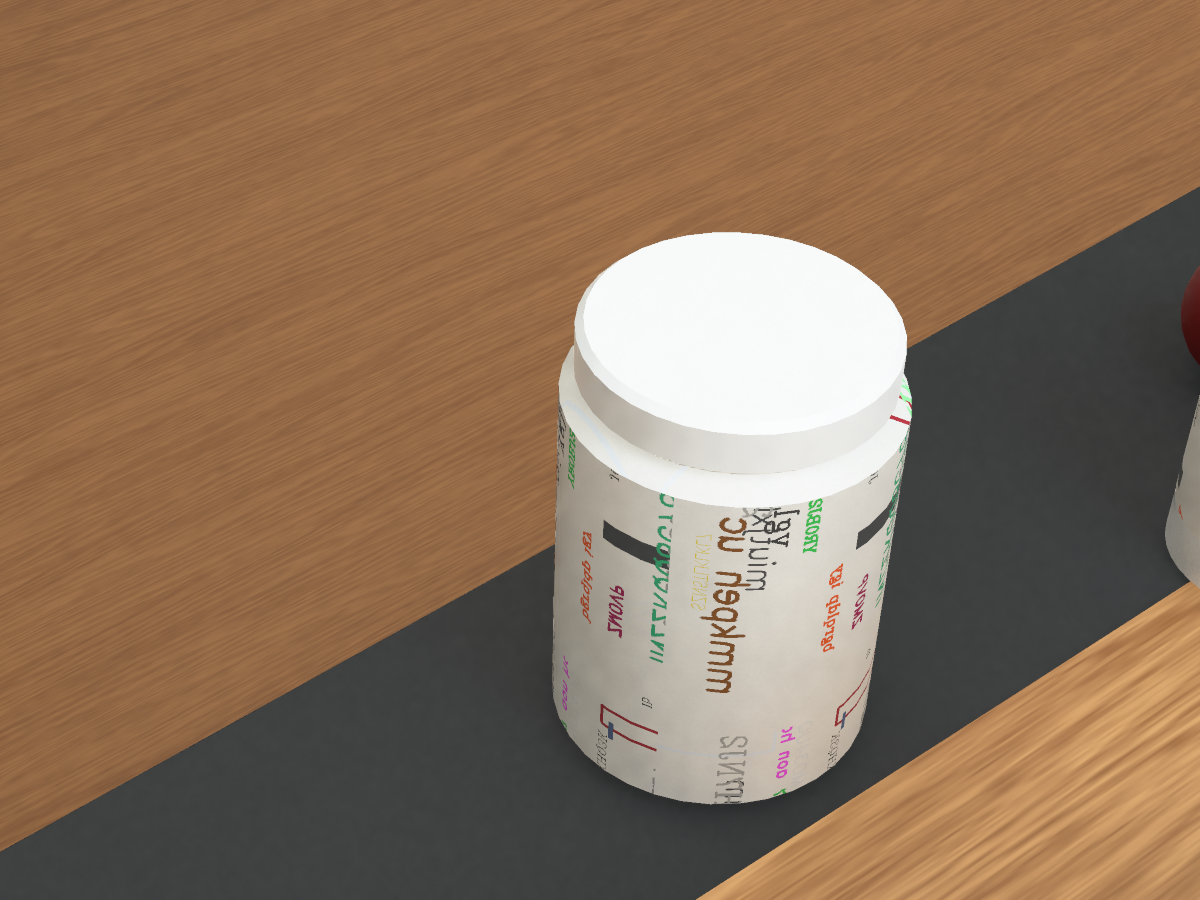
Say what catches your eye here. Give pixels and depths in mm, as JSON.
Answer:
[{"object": "jar", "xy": [725, 513], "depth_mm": 481}]

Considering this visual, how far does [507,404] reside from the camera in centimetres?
163.9

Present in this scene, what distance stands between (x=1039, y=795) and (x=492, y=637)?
0.494 ft

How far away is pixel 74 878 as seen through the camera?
0.527 meters

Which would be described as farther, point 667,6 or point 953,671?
point 667,6

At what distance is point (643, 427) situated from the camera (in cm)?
47.9

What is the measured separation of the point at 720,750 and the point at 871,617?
0.160ft

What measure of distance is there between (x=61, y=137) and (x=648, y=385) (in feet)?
5.001

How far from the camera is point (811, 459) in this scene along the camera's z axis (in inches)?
18.86

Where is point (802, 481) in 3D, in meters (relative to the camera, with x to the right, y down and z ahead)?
(0.045, 0.007, 0.482)

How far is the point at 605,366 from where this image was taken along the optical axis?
484mm

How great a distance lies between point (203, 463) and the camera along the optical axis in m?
1.577

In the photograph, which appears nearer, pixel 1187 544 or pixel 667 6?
pixel 1187 544

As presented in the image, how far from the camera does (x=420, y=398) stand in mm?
1641

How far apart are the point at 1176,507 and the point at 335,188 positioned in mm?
1317

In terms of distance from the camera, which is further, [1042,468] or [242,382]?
[242,382]

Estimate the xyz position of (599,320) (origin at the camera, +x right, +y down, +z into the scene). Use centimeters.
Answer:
(0.0, -2.9, 49.7)

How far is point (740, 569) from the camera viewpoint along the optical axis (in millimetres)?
492
